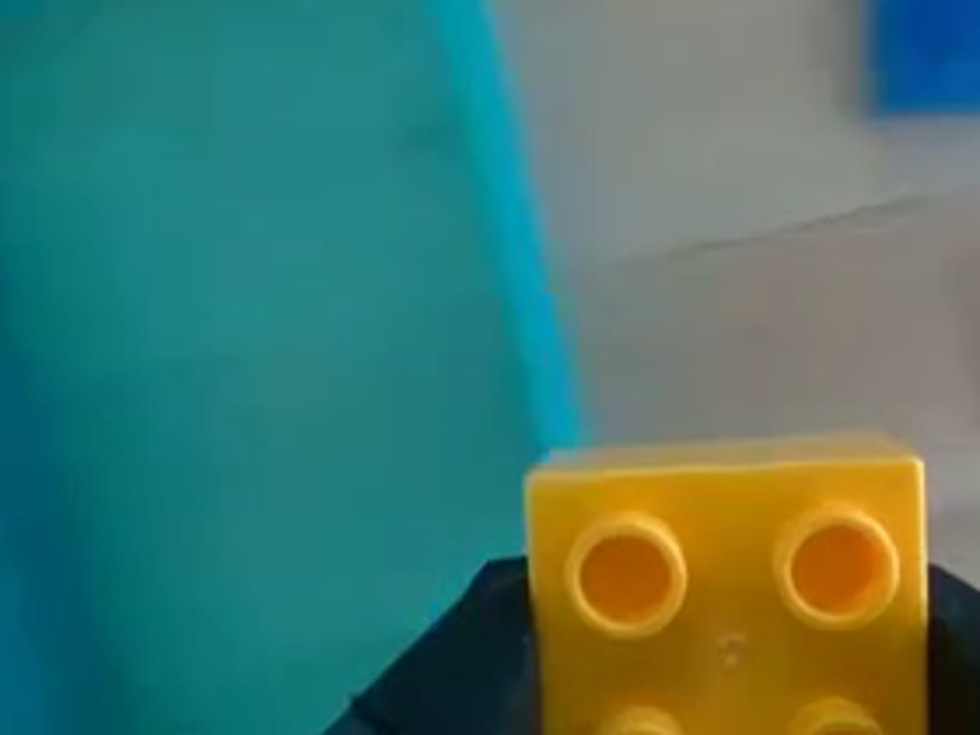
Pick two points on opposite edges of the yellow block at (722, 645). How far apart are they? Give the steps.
Physical span ≈ 3.0 cm
Opposite edges: (539, 653), (927, 637)
Apparent span = √((927 - 539)² + (653 - 637)²) = 388 px
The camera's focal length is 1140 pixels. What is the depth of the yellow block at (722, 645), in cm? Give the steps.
Distance = focal length · physical span / apparent span = 1140 · 3.0 / 388 = 8.8 cm
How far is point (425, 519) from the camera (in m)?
0.228
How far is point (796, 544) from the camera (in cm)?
8.4
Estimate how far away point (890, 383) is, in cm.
21.7
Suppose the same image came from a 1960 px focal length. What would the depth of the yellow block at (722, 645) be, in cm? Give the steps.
Distance = focal length · physical span / apparent span = 1960 · 3.0 / 388 = 15.2 cm
